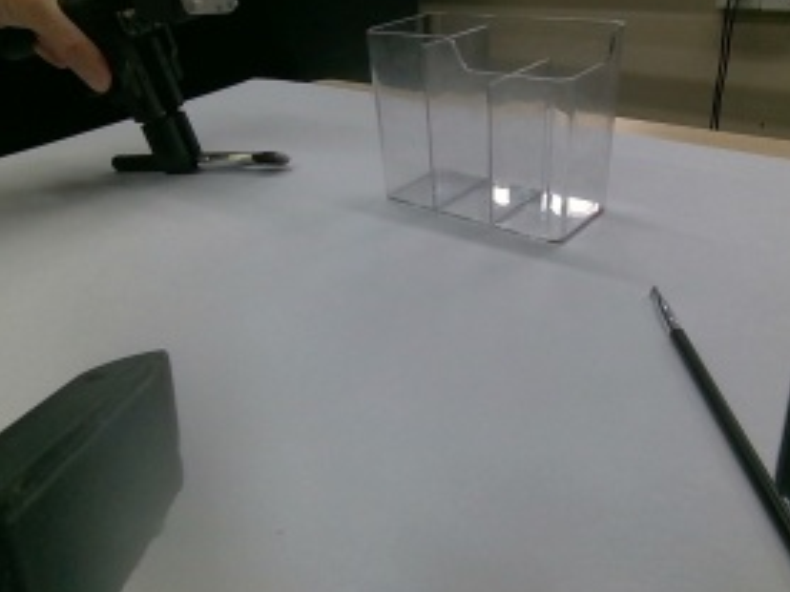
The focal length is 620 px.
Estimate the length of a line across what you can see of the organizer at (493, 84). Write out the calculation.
Real size ≈ 13.1 cm
Edge pixels: (380, 120), (612, 133)
Size in the image = √((612 − 380)² + (133 − 120)²) = 232 px
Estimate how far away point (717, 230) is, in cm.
33.1
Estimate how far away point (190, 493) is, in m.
0.212
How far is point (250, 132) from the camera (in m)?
0.538
